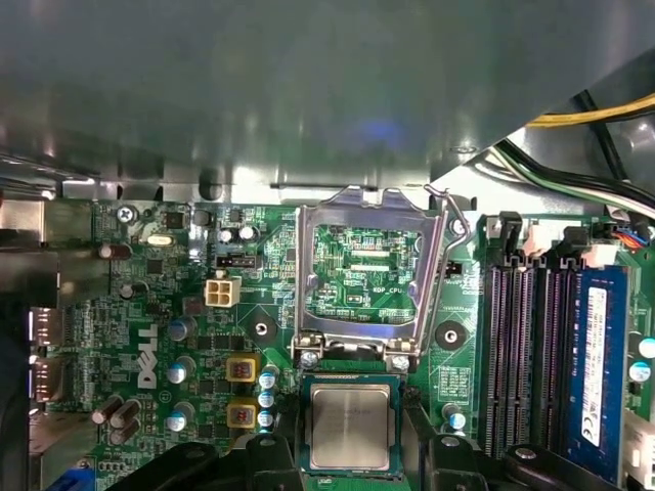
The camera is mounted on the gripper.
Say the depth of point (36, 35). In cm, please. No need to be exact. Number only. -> 4
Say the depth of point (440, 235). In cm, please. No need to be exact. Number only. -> 13
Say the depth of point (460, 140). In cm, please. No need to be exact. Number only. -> 8
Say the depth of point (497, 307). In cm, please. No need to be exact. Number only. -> 15
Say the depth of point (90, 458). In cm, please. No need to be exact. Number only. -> 16
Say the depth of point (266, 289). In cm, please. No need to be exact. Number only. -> 16
